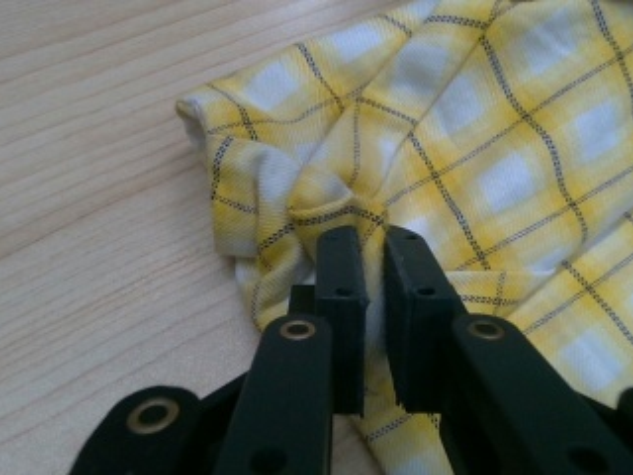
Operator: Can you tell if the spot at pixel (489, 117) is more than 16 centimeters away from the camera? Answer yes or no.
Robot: no
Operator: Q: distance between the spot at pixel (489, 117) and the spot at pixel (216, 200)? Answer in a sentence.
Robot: The spot at pixel (216, 200) lies at a distance from the spot at pixel (489, 117) of about 8.2 centimeters.
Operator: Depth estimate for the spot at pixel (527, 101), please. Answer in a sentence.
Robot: Seen from the camera, the spot at pixel (527, 101) lies at a depth of 12.8 centimeters.
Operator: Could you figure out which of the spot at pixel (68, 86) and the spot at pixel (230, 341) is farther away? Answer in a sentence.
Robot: As for the spot at pixel (68, 86) and the spot at pixel (230, 341), the farther away is the spot at pixel (68, 86).
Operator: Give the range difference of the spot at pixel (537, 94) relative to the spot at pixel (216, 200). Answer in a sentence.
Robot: The additional distance from the camera to the spot at pixel (537, 94), beyond the spot at pixel (216, 200), is 3.3 centimeters.
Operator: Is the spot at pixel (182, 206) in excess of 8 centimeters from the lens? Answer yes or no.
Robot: yes
